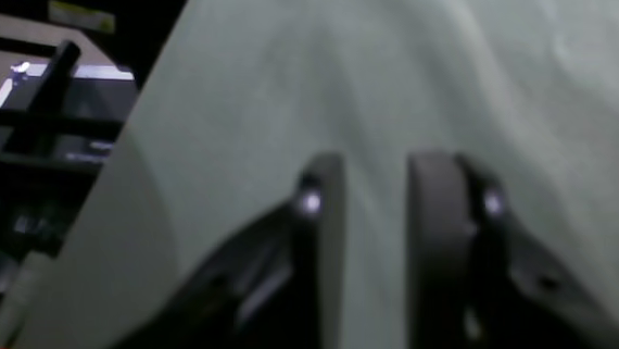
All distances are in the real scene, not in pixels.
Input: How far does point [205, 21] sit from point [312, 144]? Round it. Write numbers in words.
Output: six inches
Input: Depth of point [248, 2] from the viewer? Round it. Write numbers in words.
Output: seventeen inches
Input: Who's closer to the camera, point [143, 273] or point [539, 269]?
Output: point [539, 269]
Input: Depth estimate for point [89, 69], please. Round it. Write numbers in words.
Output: fifty-one inches
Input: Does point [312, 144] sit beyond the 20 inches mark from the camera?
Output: no
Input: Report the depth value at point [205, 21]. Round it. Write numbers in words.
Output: seventeen inches
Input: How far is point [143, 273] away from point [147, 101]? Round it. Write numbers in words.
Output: five inches
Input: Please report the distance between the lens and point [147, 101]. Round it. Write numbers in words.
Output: seventeen inches
